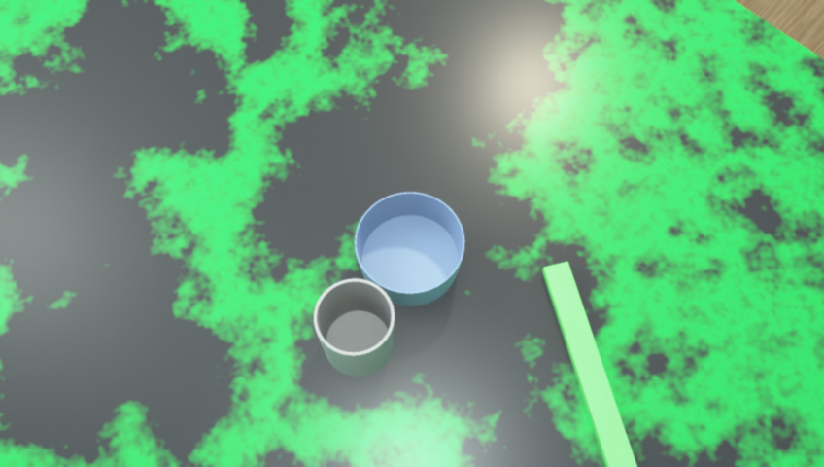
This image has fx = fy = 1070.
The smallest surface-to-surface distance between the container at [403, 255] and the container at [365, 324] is 1 cm.
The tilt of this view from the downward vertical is 24°.
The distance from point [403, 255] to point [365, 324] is 7 cm.
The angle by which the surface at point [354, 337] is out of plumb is 90°.
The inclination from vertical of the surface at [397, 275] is 90°.
